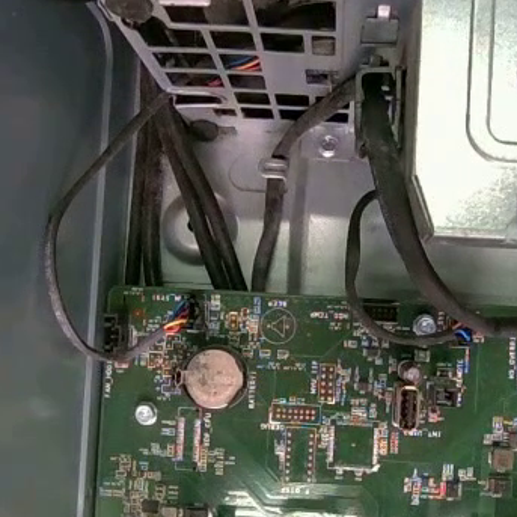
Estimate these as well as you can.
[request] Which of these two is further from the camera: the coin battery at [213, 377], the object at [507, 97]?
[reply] coin battery
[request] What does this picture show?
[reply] It shows the inside of a metal electronics case, with a green circuit board, a round coin battery and several black cables.
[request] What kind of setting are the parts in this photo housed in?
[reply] They are inside an open metal computer or equipment chassis.
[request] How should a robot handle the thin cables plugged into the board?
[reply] Grip the connector, not the wires.
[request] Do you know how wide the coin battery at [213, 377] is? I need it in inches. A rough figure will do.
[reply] 1
